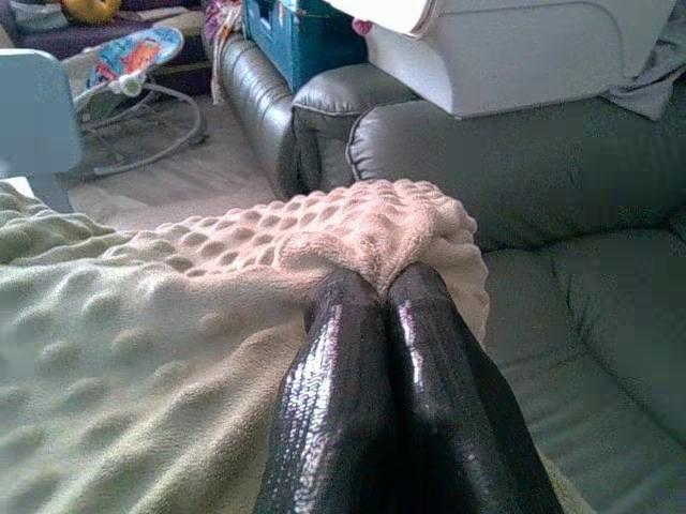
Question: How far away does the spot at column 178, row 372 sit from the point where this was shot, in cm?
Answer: 10.0 cm

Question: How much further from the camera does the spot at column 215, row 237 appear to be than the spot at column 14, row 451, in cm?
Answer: 7.8 cm

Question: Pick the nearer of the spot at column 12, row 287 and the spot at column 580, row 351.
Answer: The spot at column 12, row 287

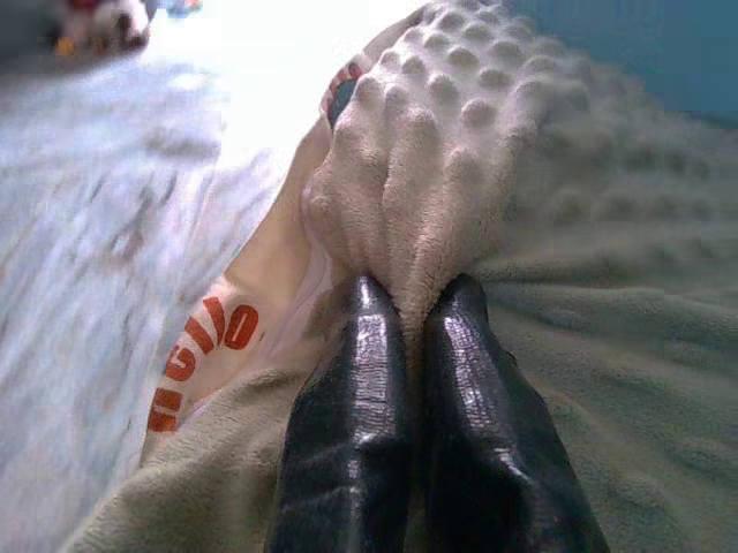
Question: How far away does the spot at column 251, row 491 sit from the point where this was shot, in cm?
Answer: 7.6 cm

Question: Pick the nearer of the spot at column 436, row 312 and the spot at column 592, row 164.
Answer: The spot at column 436, row 312

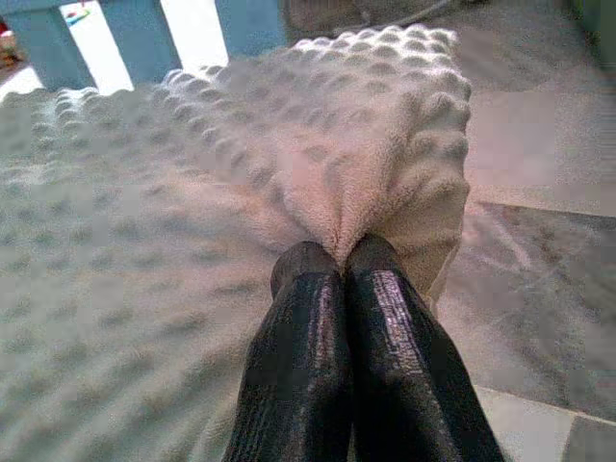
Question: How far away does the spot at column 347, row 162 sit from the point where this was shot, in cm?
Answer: 11.4 cm

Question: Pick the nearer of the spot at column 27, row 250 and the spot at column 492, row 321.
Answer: The spot at column 27, row 250

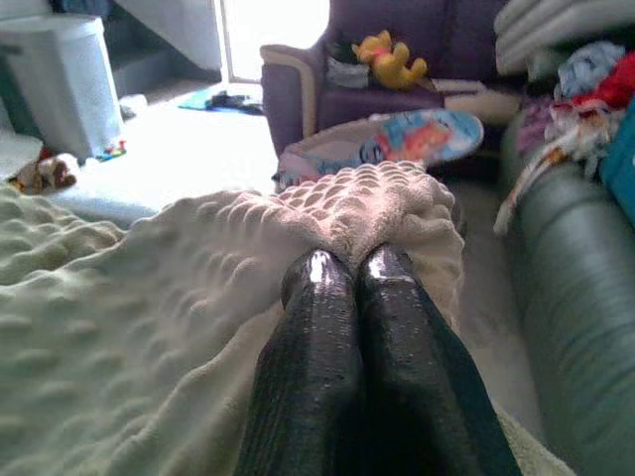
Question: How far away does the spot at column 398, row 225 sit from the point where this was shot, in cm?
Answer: 10.8 cm

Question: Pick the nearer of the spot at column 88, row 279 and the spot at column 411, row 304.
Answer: The spot at column 411, row 304

